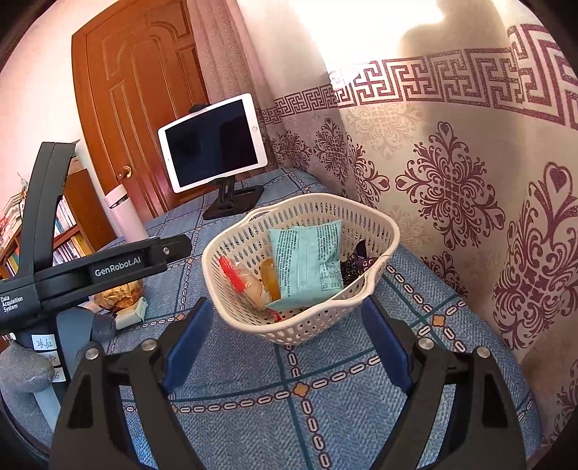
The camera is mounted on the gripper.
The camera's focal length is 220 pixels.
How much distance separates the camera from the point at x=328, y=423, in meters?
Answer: The point at x=328, y=423 is at a depth of 0.118 meters.
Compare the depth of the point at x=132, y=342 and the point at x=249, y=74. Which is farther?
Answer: Comparing how far the point at x=132, y=342 and the point at x=249, y=74 are from the camera, the farther is the point at x=249, y=74.
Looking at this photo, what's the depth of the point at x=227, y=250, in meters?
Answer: The point at x=227, y=250 lies at roughly 0.253 meters from the camera.
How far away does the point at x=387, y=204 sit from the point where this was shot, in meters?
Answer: From the lens, the point at x=387, y=204 is about 0.254 meters away.
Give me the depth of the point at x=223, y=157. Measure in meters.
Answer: Seen from the camera, the point at x=223, y=157 lies at a depth of 0.442 meters.
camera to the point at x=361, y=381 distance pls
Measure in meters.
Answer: The point at x=361, y=381 is at a depth of 0.138 meters.
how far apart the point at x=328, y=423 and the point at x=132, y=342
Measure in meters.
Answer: The distance from the point at x=328, y=423 to the point at x=132, y=342 is 0.262 meters.
